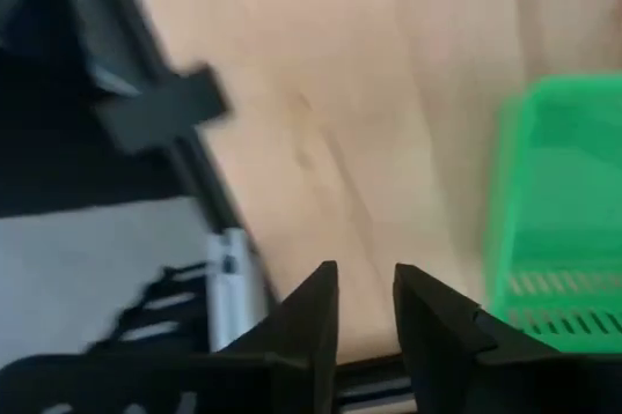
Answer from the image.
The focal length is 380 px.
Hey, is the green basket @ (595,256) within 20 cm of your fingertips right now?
Yes.
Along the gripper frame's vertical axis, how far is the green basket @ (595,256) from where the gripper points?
Down 3.3 cm.
